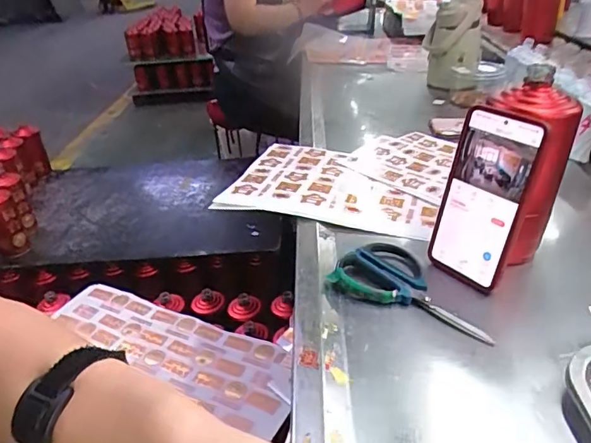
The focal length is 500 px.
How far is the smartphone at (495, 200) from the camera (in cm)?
47.7
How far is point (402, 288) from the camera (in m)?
0.480
